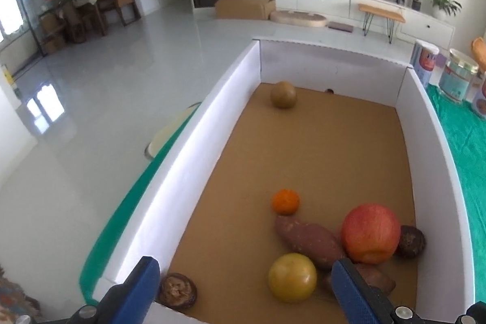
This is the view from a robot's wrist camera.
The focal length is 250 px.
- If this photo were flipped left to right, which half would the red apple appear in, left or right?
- Left
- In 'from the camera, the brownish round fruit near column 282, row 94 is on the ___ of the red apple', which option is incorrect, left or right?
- Right
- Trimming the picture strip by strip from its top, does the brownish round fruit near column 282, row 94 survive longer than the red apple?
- No
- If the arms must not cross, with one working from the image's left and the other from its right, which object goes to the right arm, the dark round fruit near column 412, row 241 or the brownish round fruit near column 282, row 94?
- The dark round fruit
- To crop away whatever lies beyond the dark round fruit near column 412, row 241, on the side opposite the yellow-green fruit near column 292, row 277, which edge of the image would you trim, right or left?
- Right
